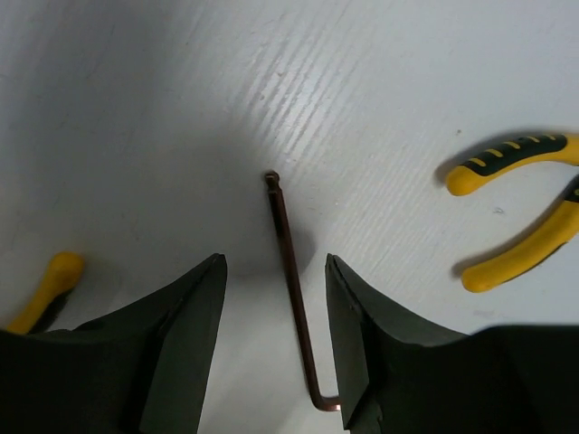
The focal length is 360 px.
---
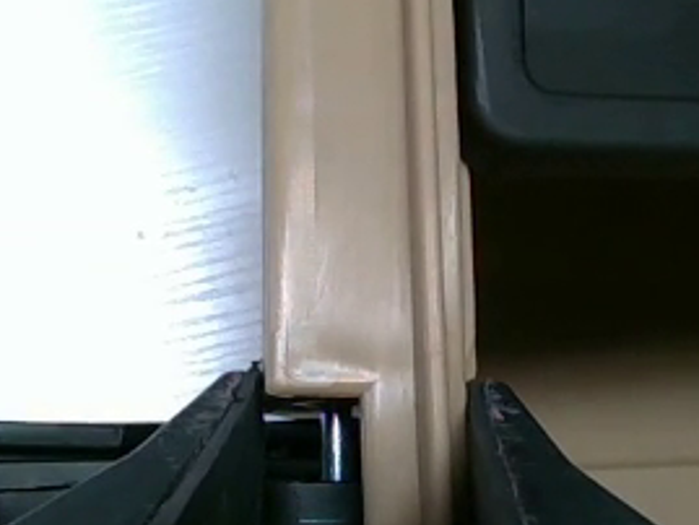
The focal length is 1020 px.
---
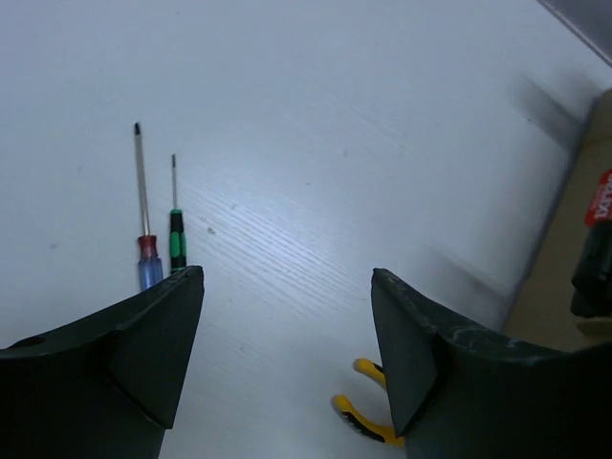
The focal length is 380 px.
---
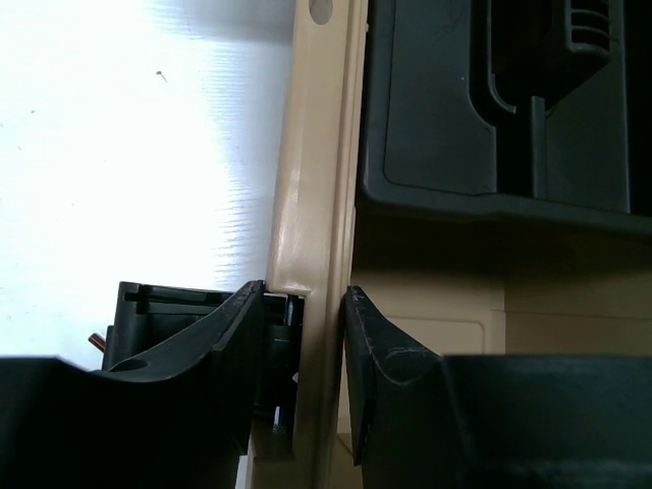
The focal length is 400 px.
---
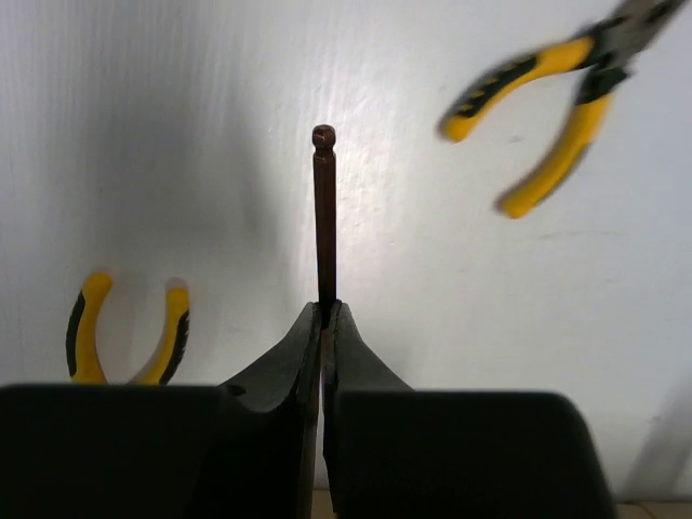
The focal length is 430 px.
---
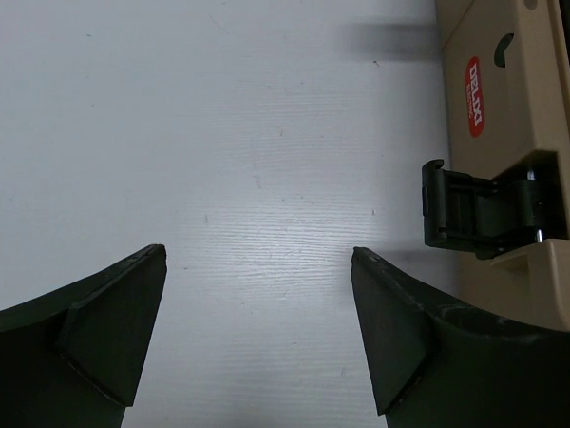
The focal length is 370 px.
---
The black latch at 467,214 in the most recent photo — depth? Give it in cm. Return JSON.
{"value_cm": 23.4}
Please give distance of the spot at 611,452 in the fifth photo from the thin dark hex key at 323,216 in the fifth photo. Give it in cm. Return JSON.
{"value_cm": 34.5}
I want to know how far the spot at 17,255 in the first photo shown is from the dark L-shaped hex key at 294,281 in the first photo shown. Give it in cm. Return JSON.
{"value_cm": 11.1}
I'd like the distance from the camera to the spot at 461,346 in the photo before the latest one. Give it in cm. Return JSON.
{"value_cm": 27.0}
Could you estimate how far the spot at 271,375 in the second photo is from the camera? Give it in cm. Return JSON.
{"value_cm": 13.2}
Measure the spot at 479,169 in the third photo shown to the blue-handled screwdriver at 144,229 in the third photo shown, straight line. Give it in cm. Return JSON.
{"value_cm": 35.8}
